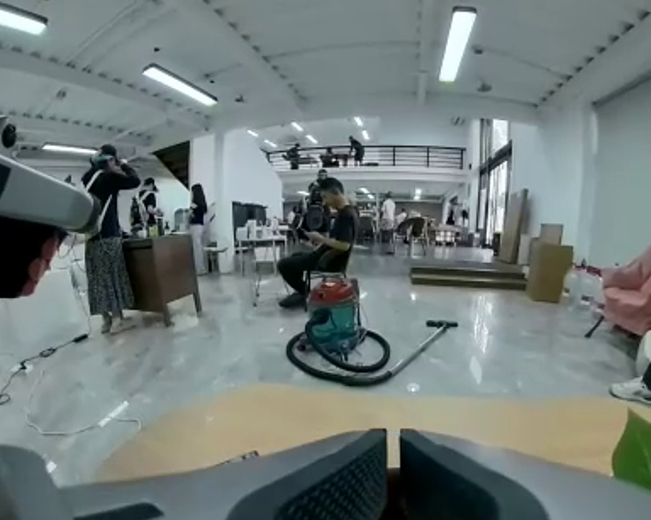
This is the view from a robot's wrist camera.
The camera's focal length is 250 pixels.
Is the point at (568, 371) further back in the scene than the point at (616, 192)?
(a) Yes
(b) No
Answer: b
Is the point at (429, 339) further back in the scene than the point at (311, 88)?
(a) No
(b) Yes
Answer: a
Is the point at (507, 319) further back in the scene than the point at (531, 290)?
(a) Yes
(b) No
Answer: b
i need the depth for the point at (261, 231)
(a) 16.8 ft
(b) 8.8 ft
(c) 4.6 ft
Answer: b
